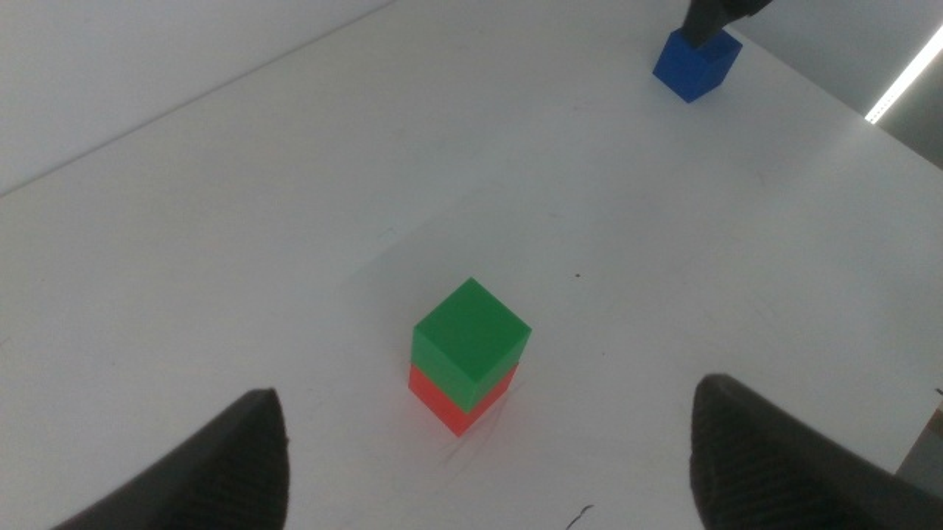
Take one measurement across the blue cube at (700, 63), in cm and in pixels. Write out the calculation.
Physical size ~ 6.5 cm
Endpoints: (666, 44), (724, 77)
Apparent size = sqrt((724 - 666)**2 + (77 - 44)**2) = 67 px
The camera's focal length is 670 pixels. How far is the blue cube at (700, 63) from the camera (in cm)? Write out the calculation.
Depth = focal length * physical size / apparent size = 670 * 6.5 / 67 = 65.0 cm
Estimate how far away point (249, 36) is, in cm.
57.4
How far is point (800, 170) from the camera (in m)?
0.620
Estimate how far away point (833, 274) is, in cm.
55.9
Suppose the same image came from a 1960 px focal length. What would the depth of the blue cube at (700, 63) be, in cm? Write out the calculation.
Depth = focal length * physical size / apparent size = 1960 * 6.5 / 67 = 190.1 cm
